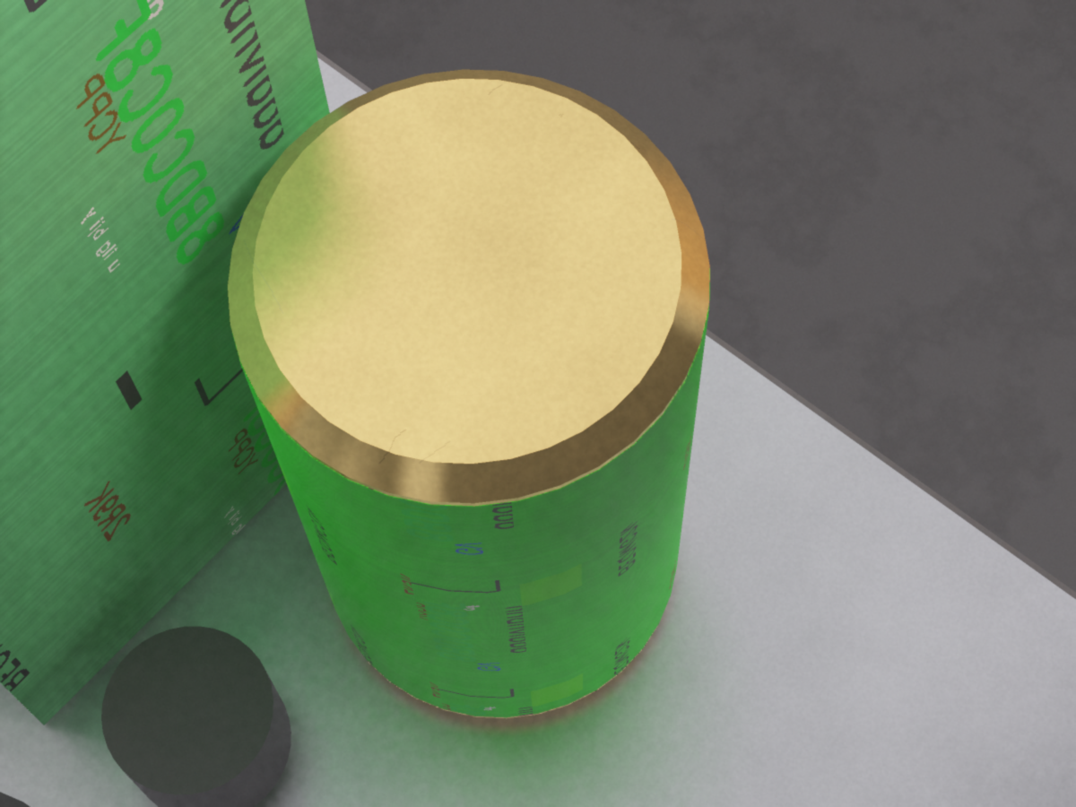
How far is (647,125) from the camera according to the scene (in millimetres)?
1164

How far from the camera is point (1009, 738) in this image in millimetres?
374

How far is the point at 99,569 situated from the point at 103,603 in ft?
0.043

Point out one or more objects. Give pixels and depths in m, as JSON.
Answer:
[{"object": "cylinder", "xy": [196, 720], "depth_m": 0.355}]

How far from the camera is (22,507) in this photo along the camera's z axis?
1.033 feet

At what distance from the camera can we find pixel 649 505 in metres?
0.303

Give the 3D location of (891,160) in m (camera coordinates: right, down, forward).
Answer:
(0.198, -0.136, 1.151)

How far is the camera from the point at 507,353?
27.2cm

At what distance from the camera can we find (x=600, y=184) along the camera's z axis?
0.282 metres

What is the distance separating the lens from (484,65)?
3.877ft

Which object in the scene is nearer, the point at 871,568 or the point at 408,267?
the point at 408,267

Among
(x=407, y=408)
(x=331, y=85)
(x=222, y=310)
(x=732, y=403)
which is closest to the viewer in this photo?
(x=407, y=408)

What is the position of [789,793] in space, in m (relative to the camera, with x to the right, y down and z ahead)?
(0.045, 0.070, 0.371)

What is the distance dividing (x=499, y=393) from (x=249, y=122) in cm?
5.7

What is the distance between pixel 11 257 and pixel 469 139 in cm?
6.4

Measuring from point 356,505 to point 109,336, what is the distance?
0.049 meters

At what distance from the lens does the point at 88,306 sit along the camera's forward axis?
290 millimetres

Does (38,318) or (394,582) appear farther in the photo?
(394,582)
